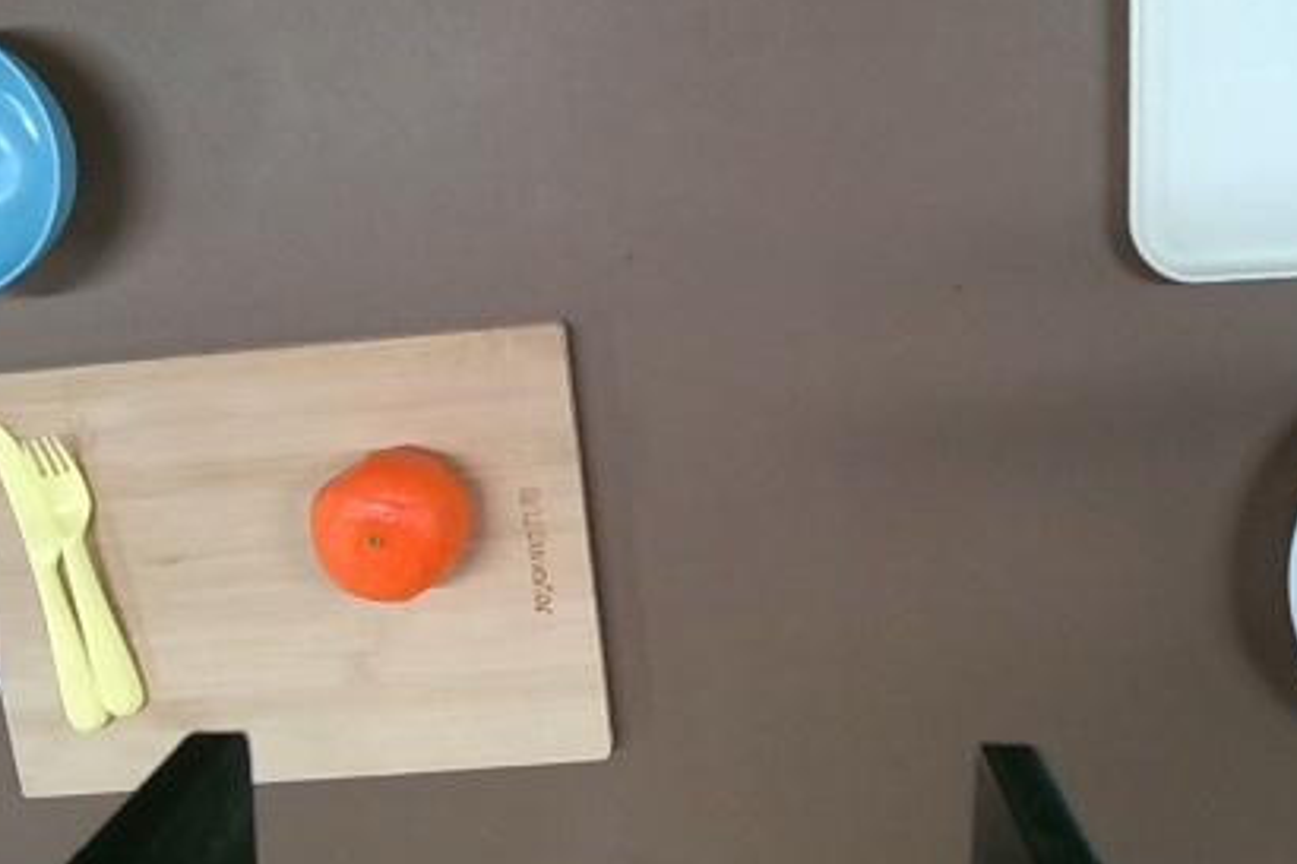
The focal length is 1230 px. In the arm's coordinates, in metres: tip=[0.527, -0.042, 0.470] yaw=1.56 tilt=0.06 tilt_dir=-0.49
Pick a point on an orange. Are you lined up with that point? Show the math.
Orange: at (390, 523)
Spot straight below the gripper: (697, 343)
Offset right in the picture ≈ -0.145 m
Offset up in the picture ≈ -0.076 m
Picture right, in the arm's axes = (cos(yaw), sin(yaw)) = (cos(1.56), sin(1.56)) = (0.011, 1.000)
Picture up, in the arm's axes = (-sin(yaw), cos(yaw)) = (-1.000, 0.011)
Move = offset right × picture right + offset up × picture up = -0.145 × (0.011, 1.000) + (-0.076) × (-1.000, 0.011) = (0.074, -0.146) m
Goal = tip + move = (0.527, -0.042) + (0.074, -0.146) = (0.601, -0.188) m
Length of the move = √(0.074² + (-0.146)²) = 0.164 m
Lined up (within 0.02 m)? 0.164 ≥ 0.02, so no
